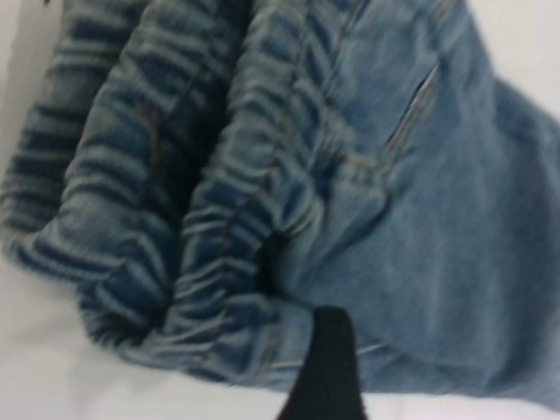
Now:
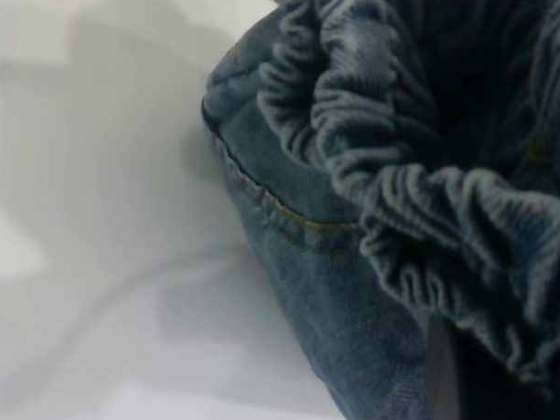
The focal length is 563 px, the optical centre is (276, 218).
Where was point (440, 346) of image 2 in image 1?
on the gripper
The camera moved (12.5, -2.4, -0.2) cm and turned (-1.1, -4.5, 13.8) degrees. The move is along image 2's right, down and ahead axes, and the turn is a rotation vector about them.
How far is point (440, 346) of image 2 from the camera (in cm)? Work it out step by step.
In image 1: it moves with the camera, so can't triangulate
Estimated depth ≈ 11.6 cm
